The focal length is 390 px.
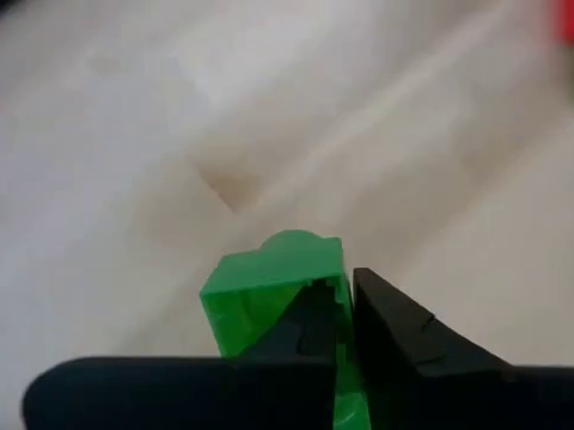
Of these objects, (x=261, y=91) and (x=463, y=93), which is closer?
(x=261, y=91)

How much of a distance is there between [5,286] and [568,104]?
355mm

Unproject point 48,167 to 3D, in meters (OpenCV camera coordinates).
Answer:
(-0.122, -0.024, 0.200)

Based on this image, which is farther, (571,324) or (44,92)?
(571,324)

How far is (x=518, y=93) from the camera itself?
0.24 metres

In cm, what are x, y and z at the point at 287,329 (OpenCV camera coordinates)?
(0.0, 2.0, 6.9)

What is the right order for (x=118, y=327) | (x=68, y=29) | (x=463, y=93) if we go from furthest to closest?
(x=463, y=93)
(x=118, y=327)
(x=68, y=29)

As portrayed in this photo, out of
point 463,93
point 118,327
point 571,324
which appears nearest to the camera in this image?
point 118,327

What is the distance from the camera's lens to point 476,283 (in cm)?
25.3

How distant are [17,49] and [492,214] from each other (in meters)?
0.28

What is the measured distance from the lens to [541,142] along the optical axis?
25.1 centimetres

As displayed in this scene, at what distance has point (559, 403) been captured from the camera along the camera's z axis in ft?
0.11

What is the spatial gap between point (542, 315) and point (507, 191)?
0.311ft

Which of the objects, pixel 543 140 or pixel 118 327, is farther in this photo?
pixel 543 140

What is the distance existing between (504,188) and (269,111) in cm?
16.1

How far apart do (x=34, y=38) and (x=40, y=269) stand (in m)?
0.12

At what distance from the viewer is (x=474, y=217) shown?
248 millimetres

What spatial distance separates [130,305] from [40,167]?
3.36 inches

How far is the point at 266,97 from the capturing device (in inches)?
8.50

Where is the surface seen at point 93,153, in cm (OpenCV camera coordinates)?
(-10.0, -3.2, 20.4)

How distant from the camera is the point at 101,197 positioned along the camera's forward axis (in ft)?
0.68

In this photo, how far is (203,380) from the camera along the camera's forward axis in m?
0.04

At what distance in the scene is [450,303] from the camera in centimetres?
25.1
